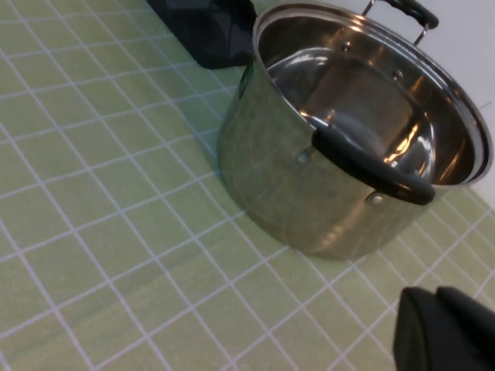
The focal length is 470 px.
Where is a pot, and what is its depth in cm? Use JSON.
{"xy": [349, 131], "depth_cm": 53.6}
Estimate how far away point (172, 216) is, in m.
0.398
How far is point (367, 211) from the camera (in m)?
0.360
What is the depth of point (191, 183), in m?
0.429
